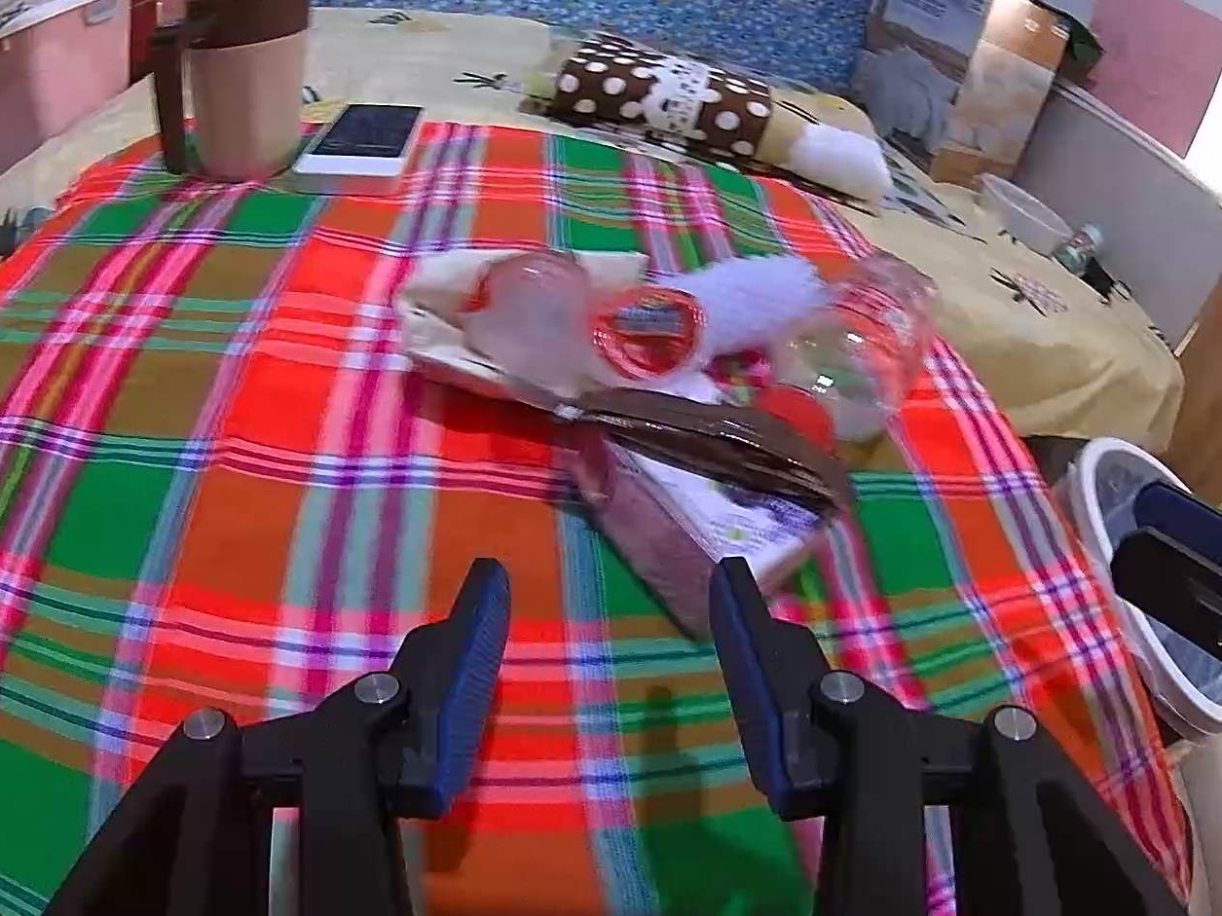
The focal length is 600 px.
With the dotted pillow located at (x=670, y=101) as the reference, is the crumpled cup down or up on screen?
down
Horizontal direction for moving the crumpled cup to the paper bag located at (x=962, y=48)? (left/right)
right
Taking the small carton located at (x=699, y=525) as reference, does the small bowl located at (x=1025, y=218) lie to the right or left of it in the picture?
right
